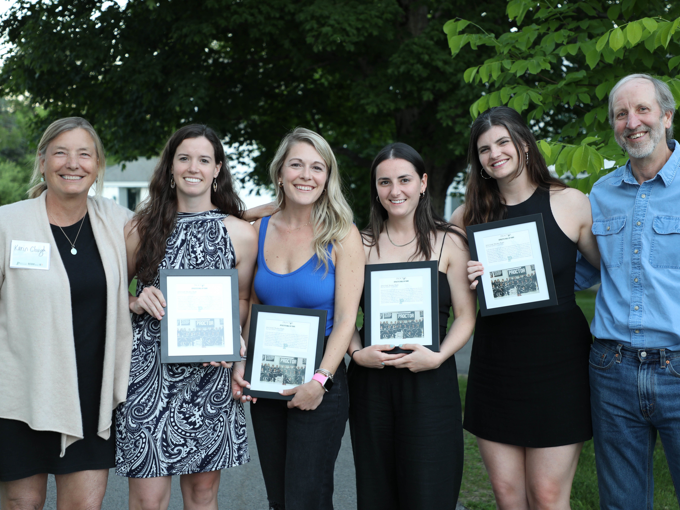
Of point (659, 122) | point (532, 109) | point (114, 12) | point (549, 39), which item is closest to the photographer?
point (659, 122)

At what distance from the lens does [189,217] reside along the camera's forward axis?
3.36 m

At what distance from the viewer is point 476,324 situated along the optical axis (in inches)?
140

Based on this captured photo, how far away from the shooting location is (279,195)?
3478 mm

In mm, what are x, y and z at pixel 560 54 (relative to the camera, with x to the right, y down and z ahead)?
(1617, -1472, 4558)

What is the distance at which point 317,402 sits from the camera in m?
3.11

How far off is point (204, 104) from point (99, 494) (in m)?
11.9

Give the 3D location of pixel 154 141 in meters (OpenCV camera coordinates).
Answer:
(-4.15, -2.54, 14.15)

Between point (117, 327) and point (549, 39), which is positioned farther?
point (549, 39)

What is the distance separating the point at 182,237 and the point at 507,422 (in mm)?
1976

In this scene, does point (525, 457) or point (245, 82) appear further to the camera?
point (245, 82)

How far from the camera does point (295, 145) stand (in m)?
3.29

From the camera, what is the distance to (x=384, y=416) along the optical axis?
10.4 ft

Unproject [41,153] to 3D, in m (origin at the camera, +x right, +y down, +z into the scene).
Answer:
(-1.50, -0.51, 3.20)

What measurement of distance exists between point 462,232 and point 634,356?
1051mm

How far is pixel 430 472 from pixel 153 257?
5.79ft

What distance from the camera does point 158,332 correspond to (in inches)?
128

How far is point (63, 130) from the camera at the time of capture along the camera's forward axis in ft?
10.4

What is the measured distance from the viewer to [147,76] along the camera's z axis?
12808 millimetres

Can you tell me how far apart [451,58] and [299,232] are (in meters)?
9.85

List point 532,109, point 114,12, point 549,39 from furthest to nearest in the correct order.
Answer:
point 114,12 > point 532,109 > point 549,39

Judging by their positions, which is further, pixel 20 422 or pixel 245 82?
pixel 245 82

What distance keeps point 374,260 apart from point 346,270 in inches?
8.6
